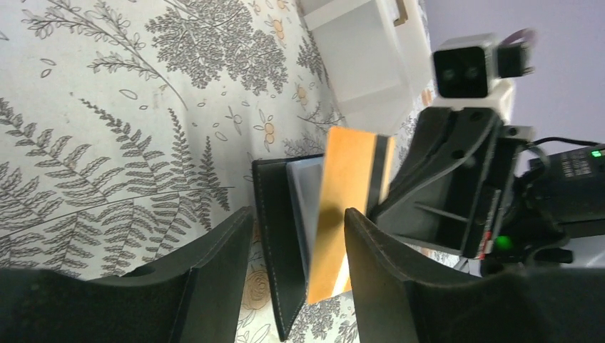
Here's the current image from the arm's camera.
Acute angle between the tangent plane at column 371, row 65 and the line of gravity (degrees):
9 deg
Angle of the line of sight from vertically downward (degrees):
52 deg
